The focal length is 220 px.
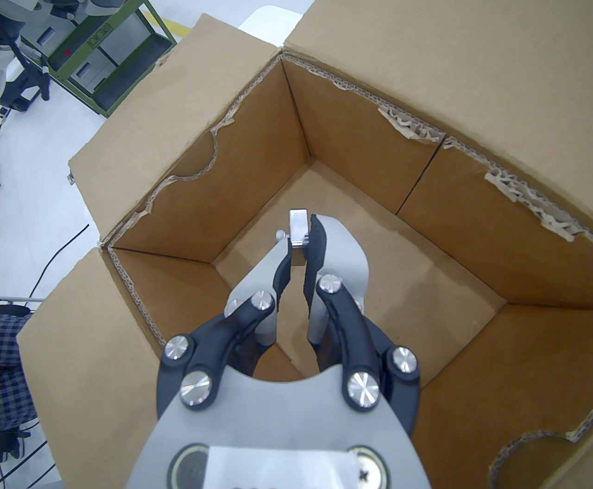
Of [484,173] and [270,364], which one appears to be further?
[270,364]

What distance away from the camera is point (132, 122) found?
8.30 inches

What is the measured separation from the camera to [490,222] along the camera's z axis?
0.499ft

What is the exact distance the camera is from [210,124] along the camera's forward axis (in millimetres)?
185

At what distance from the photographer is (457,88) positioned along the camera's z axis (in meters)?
0.121

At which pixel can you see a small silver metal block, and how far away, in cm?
(299, 225), 12.1 cm

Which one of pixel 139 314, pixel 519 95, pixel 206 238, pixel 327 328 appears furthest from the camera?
pixel 206 238

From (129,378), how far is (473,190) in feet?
0.876

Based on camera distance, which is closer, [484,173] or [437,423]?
[484,173]

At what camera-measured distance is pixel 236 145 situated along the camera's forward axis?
8.39 inches

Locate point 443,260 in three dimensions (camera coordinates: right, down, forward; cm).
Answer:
(17.7, 3.0, 24.5)

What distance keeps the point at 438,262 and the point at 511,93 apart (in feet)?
0.600

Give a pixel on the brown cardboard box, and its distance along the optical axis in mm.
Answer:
(371,153), 201 mm

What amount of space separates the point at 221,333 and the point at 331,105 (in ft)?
0.629

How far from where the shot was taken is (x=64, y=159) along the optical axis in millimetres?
1514

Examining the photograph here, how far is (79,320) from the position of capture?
0.548 ft

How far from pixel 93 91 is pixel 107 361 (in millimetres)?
1997

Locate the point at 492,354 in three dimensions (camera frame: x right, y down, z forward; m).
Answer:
(0.180, 0.105, 0.178)

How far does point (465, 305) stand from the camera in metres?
0.230
